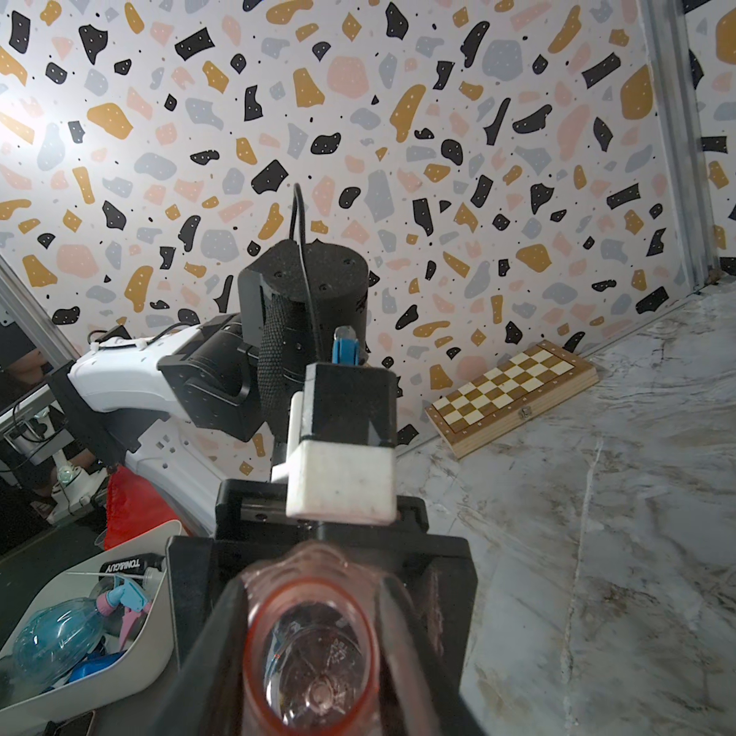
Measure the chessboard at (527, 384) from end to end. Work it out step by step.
Actual size: about 24.1 cm
Opposite edges: (441, 433), (577, 356)
Size in the image = sqrt((577 - 441)^2 + (433 - 356)^2) = 156 px
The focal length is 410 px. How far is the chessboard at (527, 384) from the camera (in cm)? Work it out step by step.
Distance from the camera = focal length * actual size / size in the image = 410 * 24.1 / 156 = 63.3 cm
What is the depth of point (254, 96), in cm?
61.3
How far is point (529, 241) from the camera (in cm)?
70.0
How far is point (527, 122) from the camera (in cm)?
63.8
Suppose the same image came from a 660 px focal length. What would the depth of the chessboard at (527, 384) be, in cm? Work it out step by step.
Distance from the camera = focal length * actual size / size in the image = 660 * 24.1 / 156 = 102.0 cm
